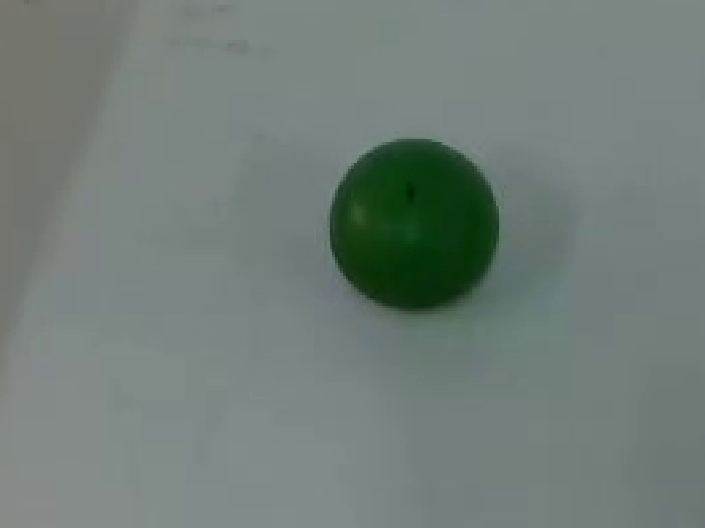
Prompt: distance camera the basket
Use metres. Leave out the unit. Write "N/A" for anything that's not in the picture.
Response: N/A

